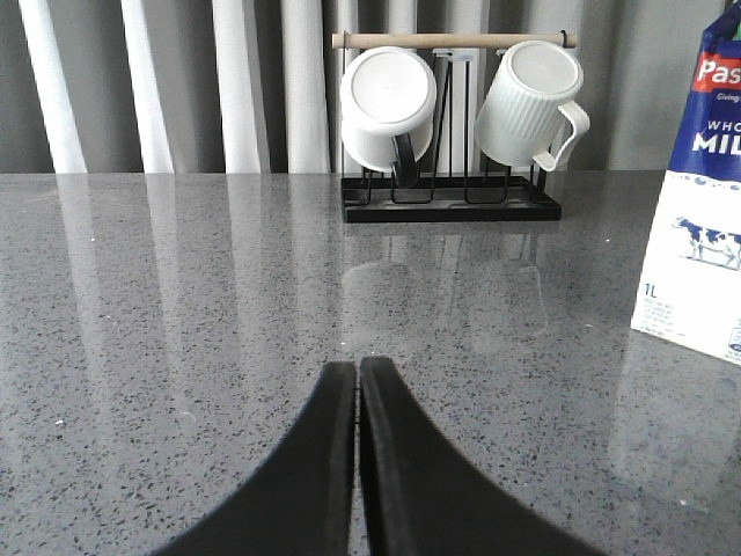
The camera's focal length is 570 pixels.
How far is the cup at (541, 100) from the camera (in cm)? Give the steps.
True size ~ 11.5 cm
Edges: (515, 165), (563, 50)
Apparent size = sqrt((563 - 515)**2 + (165 - 50)**2) = 125 px
Distance = focal length * true size / apparent size = 570 * 11.5 / 125 = 52.4 cm
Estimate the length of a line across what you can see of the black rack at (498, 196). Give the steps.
True size ~ 17.3 cm
Edges: (449, 50), (451, 220)
Apparent size = sqrt((451 - 449)**2 + (220 - 50)**2) = 170 px
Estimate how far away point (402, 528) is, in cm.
6.3
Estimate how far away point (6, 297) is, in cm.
41.9
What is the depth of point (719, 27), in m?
0.305
